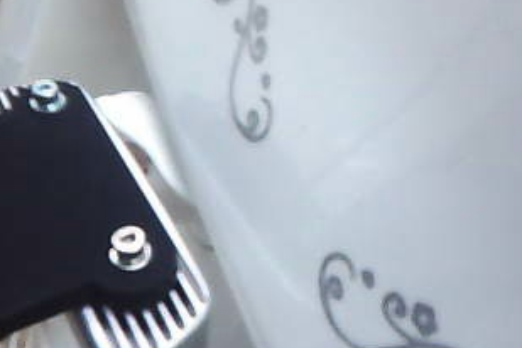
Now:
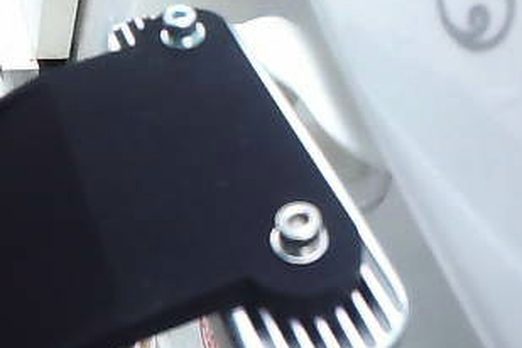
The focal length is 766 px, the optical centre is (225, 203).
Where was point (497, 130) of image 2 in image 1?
[264, 198]
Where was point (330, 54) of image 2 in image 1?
[166, 130]
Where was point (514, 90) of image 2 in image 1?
[272, 171]
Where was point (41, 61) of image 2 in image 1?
out of view
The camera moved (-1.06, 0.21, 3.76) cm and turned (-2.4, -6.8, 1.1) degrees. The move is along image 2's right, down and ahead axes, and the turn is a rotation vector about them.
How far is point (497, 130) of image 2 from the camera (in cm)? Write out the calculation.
In image 1: (264, 198)
Lens distortion: small
With the camera's turn undone = (264, 198) rotated by (2.4, 6.8, -1.1) degrees = (356, 164)
Shift in x = 356 - 497 = -141 px
Pixels from centre = 356 - 225 = 131 px
Depth = (focal length · move right - pixels from centre · move ahead) / shift = (766 · (-1.06) - 131 · 3.76) / (-141) = (-811.96 - 492.56) / (-141) = -1304.52 / (-141) = 9.3 cm
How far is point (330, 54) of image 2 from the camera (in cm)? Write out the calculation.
In image 1: (166, 130)
Lens distortion: small
With the camera's turn undone = (166, 130) rotated by (2.4, 6.8, -1.1) degrees = (255, 98)
Shift in x = 255 - 330 = -75 px
Pixels from centre = 255 - 225 = 30 px
Depth = (focal length · move right - pixels from centre · move ahead) / shift = (766 · (-1.06) - 30 · 3.76) / (-75) = (-811.96 - 112.8) / (-75) = -924.76 / (-75) = 12.3 cm
